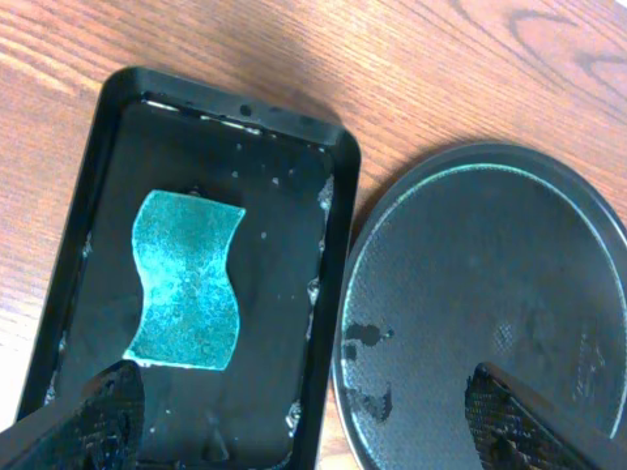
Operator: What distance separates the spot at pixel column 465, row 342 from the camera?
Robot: Looks like 37.8 cm.
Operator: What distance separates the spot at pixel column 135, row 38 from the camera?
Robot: Looks like 32.0 cm.
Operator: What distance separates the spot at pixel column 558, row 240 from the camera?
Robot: Looks like 42.8 cm.
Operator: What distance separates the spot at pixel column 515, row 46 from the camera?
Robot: Looks like 44.8 cm.
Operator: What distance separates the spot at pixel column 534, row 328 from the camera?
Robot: Looks like 40.6 cm.
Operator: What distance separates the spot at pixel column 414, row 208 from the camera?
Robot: Looks like 37.8 cm.
